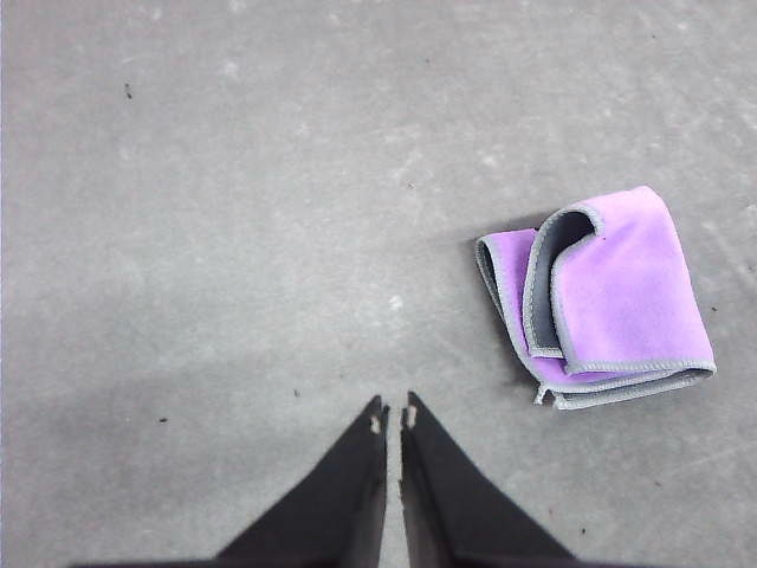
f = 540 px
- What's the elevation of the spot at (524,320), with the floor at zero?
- 0.017 metres
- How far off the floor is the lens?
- 0.318 metres
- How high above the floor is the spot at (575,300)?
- 0.020 metres
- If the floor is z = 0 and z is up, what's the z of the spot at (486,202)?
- 0.000 metres
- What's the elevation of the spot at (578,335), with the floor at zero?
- 0.019 metres
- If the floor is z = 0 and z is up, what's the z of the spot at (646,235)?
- 0.045 metres
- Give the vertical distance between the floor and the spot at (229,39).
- 0.000 metres
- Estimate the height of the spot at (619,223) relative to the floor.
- 0.063 metres
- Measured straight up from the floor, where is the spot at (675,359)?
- 0.026 metres
